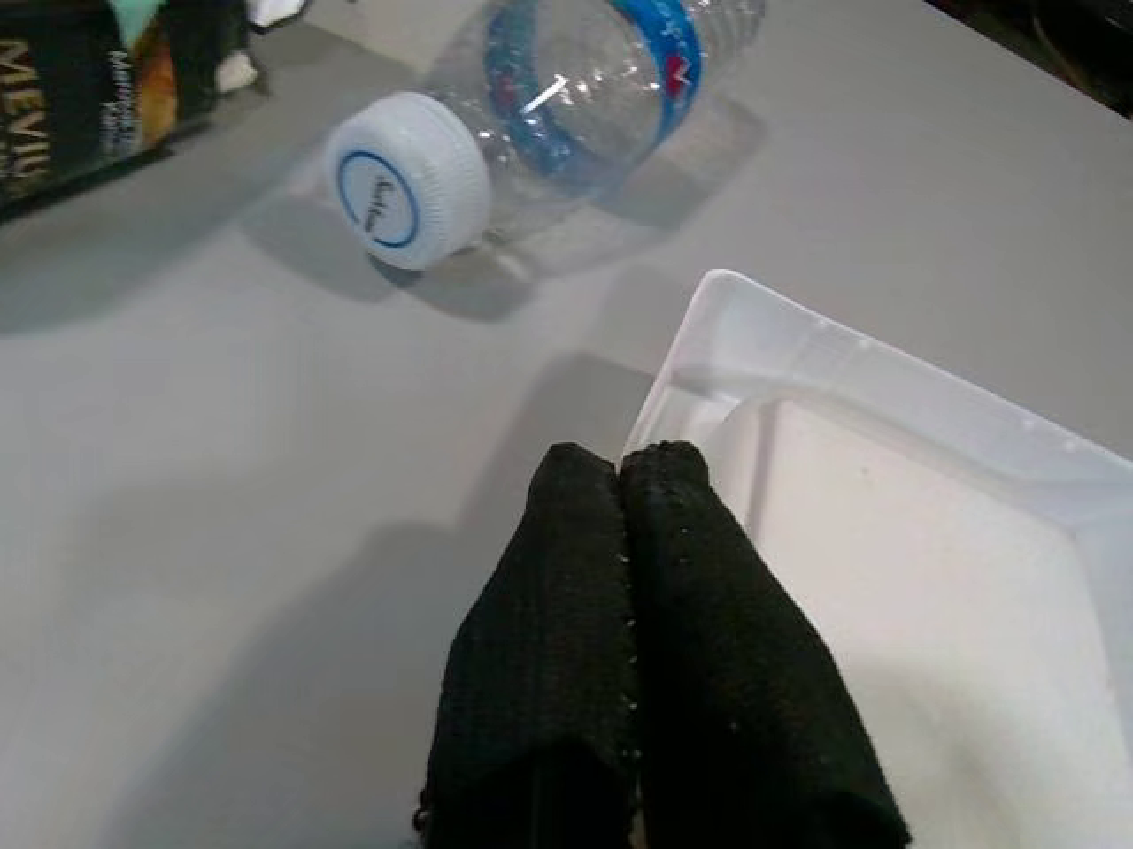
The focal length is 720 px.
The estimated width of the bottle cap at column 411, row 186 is 3.3 cm.
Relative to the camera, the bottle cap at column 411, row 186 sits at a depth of 14.3 cm.
